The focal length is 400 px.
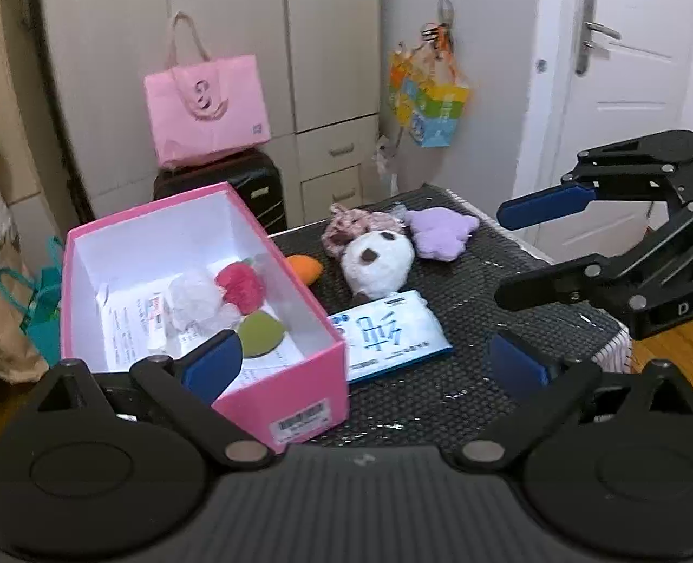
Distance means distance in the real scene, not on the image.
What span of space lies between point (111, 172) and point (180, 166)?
0.765ft

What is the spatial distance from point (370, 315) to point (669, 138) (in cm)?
31.0

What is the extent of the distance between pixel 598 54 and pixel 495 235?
2.434 feet

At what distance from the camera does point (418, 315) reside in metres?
0.412

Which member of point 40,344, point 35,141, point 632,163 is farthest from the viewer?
point 35,141

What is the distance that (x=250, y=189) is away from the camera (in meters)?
1.035

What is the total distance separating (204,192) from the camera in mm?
449

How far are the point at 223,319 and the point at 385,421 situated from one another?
0.188 m

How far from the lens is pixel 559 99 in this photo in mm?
843

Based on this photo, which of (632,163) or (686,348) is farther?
(686,348)

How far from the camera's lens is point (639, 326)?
11.4 centimetres

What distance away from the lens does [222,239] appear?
1.622 ft

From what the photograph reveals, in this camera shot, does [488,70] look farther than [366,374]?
Yes

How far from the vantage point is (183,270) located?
1.602 ft

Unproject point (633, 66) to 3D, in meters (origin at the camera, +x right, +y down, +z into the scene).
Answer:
(0.867, -0.625, 0.861)

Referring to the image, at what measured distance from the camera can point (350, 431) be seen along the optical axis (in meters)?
0.337

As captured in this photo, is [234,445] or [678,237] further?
[678,237]

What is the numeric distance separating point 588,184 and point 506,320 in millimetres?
256

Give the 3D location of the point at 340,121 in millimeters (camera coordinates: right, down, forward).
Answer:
(-22, -554, 1330)

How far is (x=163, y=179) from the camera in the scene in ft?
3.335

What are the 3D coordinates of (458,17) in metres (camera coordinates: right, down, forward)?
(0.300, -0.707, 0.891)

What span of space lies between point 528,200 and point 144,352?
1.284ft

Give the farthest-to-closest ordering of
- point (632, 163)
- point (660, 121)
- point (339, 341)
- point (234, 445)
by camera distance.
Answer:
point (660, 121) → point (339, 341) → point (632, 163) → point (234, 445)
